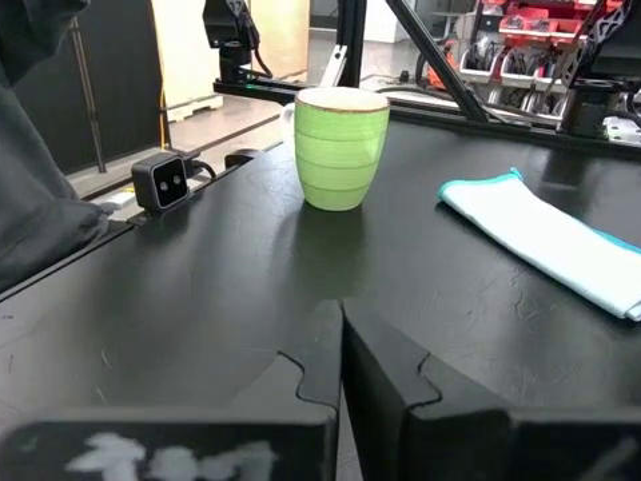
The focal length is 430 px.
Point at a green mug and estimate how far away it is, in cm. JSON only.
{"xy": [334, 122], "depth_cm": 37.9}
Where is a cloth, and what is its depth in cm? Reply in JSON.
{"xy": [630, 279], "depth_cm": 31.8}
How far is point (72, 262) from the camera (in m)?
0.359
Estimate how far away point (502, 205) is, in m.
0.425
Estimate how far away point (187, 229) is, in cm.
40.7
